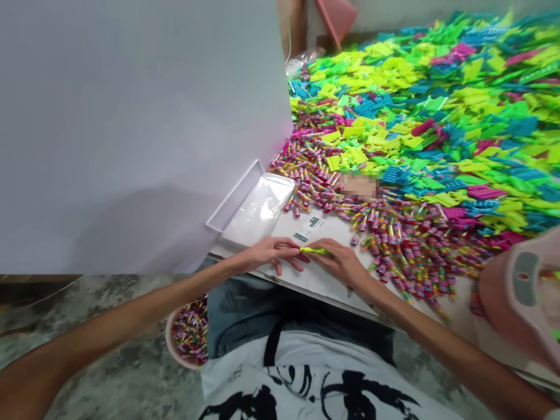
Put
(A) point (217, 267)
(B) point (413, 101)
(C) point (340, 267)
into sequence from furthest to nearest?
(B) point (413, 101) → (C) point (340, 267) → (A) point (217, 267)

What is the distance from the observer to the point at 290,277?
0.39 metres

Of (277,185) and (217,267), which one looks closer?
(217,267)

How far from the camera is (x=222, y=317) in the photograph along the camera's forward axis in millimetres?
413

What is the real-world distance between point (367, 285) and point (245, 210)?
12.14 inches

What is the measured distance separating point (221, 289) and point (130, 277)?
0.87 m

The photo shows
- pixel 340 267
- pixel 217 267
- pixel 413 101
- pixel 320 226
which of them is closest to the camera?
pixel 217 267

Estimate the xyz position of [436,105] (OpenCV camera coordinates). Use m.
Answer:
(0.425, -0.376, 0.506)

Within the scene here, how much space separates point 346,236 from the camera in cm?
42.0

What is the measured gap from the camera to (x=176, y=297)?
0.26m

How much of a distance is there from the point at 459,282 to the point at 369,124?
0.53 metres

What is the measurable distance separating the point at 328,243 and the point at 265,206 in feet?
0.59

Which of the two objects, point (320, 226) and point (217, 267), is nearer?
point (217, 267)

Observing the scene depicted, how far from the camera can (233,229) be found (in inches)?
16.78

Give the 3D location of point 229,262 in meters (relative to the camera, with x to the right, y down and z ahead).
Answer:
(-0.088, 0.120, 0.317)

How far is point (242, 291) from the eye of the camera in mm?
458

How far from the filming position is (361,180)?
479 millimetres

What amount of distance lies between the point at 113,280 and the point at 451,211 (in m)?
1.46

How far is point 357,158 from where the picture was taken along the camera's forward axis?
1.587ft

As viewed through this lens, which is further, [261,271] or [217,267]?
[261,271]

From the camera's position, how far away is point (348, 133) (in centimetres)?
51.1

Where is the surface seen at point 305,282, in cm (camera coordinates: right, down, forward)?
(5.1, 19.8, 38.3)

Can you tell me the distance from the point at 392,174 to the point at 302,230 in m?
0.28
